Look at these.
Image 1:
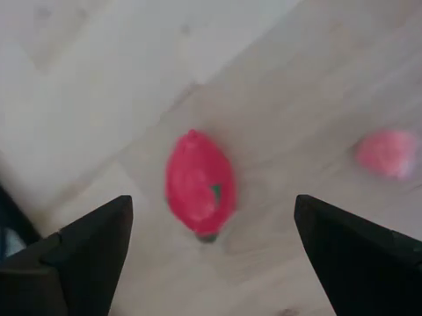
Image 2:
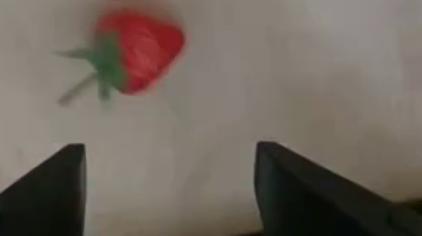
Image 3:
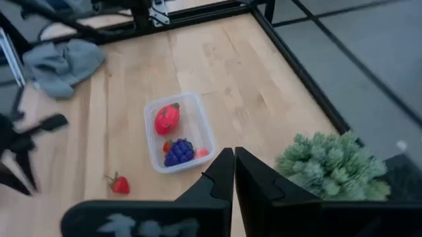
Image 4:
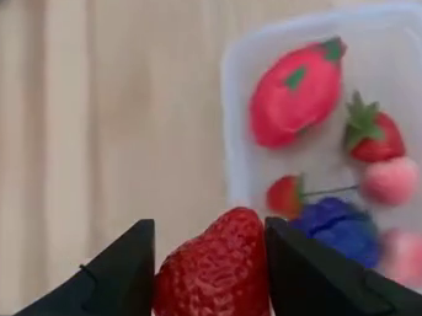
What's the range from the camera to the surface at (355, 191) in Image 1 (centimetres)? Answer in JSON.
{"value_cm": 19.6}
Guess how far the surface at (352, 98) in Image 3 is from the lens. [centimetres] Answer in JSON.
{"value_cm": 154.7}
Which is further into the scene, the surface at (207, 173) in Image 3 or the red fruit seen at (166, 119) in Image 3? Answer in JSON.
{"value": "red fruit seen at (166, 119) in Image 3"}
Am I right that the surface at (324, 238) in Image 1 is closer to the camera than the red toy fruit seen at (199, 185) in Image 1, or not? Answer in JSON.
{"value": true}
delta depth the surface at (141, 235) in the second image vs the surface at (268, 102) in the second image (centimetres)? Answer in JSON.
{"value_cm": 4.8}
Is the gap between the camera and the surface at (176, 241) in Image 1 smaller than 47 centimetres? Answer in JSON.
{"value": true}
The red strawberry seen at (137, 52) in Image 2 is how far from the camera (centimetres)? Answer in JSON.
{"value_cm": 17.2}
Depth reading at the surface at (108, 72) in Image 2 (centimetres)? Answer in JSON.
{"value_cm": 17.5}
